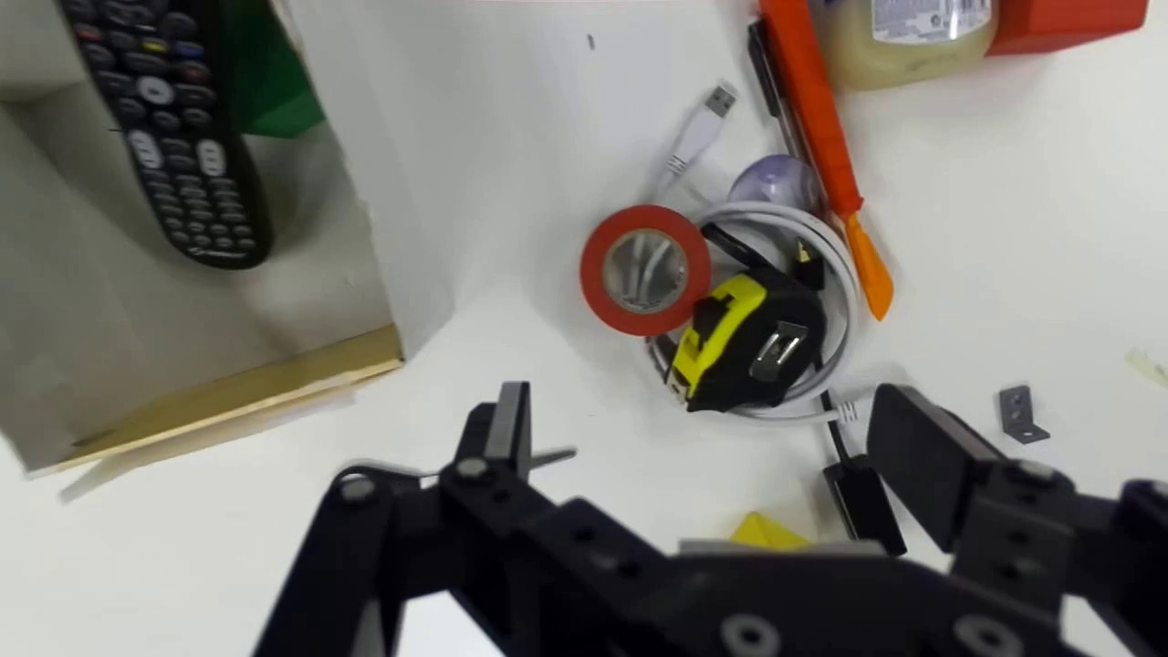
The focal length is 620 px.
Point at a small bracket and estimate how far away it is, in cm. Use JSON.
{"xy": [1021, 416], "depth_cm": 35.8}
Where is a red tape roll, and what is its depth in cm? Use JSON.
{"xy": [598, 282], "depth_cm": 31.8}
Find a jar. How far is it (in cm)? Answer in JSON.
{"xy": [899, 63], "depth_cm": 28.4}
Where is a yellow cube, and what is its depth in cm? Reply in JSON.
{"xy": [764, 531], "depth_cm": 35.9}
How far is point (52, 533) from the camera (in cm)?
38.8
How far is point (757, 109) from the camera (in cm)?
32.4
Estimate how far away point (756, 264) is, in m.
0.327
